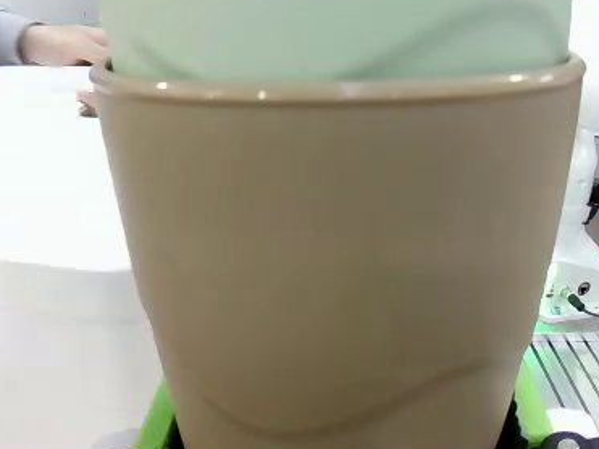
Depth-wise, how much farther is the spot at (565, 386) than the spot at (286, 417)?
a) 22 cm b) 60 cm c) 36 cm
b
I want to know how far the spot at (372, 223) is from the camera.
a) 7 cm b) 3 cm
a
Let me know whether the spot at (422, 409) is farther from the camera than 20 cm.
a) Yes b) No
b
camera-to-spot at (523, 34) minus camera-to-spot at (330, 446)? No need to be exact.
-2 cm
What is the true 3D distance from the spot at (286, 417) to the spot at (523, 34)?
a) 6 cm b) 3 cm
a
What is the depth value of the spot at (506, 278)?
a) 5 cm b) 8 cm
b
